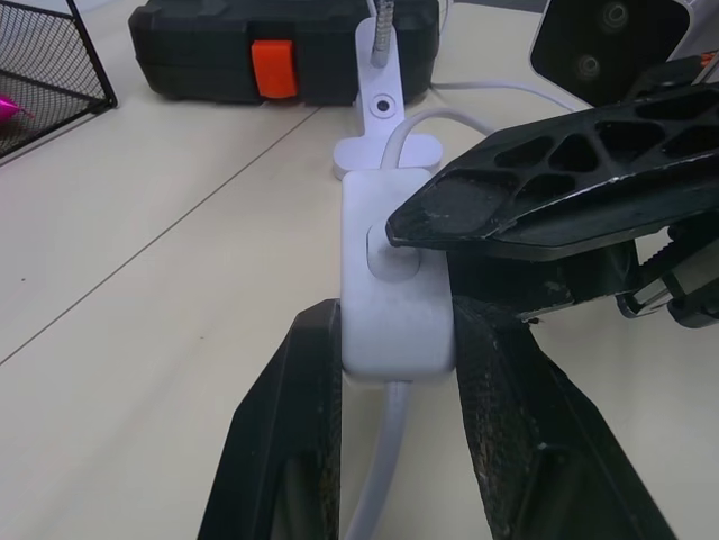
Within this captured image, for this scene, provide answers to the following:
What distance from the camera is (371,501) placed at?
0.331ft

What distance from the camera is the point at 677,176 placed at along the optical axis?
0.07 metres

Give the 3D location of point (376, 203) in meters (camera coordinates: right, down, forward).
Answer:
(0.004, -0.015, 0.099)

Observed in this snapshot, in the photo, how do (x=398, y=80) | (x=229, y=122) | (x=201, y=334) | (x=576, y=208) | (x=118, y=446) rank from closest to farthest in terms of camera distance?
(x=576, y=208), (x=118, y=446), (x=201, y=334), (x=398, y=80), (x=229, y=122)

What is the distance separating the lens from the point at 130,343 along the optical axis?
0.701 ft

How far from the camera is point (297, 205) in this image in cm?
28.2

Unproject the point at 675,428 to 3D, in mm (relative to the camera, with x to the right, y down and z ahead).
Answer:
(126, 62, 173)

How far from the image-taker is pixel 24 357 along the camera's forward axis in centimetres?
21.1

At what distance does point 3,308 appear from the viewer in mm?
231

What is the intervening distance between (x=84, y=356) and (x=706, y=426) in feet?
0.89

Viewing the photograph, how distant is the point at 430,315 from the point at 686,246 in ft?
0.20

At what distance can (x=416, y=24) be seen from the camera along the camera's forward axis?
323mm

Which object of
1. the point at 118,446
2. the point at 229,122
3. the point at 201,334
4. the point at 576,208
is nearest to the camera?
the point at 576,208

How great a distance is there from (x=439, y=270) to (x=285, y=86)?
0.30 metres

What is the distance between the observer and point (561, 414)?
0.06 meters

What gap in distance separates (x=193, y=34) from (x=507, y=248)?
335mm

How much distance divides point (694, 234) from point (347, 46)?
0.925 feet

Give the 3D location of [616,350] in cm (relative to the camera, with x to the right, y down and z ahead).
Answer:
(11.5, 3.5, 19.7)

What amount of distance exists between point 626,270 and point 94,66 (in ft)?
1.32

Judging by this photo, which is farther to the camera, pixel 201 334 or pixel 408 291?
pixel 201 334

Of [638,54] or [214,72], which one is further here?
[214,72]

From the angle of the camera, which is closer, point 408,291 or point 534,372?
point 534,372

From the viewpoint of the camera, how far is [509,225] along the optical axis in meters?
0.08
